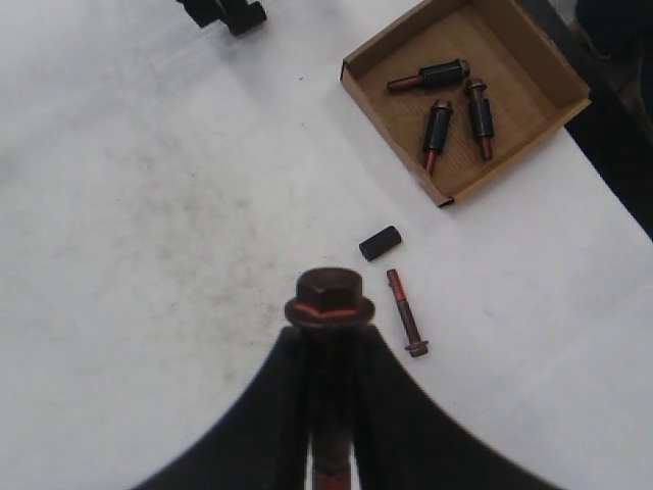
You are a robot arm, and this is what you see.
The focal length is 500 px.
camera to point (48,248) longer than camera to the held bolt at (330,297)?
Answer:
Yep.
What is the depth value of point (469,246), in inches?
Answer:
17.5 inches.
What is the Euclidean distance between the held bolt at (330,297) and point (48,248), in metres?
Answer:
0.392 metres.
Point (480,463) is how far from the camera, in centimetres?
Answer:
6.5 centimetres.
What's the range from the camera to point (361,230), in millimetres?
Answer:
440 millimetres.
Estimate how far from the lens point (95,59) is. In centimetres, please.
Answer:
45.0 centimetres.
